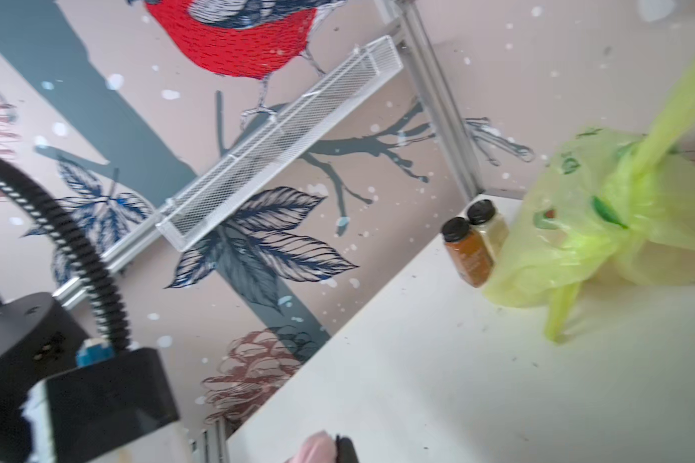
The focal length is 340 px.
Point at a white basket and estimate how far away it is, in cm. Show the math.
Location: (213, 197)
Edges: (164, 235), (395, 48)
Size in pixels = √((395 − 164)² + (235 − 48)²) = 297 px
Real size ≈ 45.2 cm
Distance from the camera = focal length × real size / size in pixels = 340 × 45.2 / 297 = 51.7 cm
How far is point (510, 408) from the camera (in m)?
0.401
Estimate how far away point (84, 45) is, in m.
0.487
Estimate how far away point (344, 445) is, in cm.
8.7
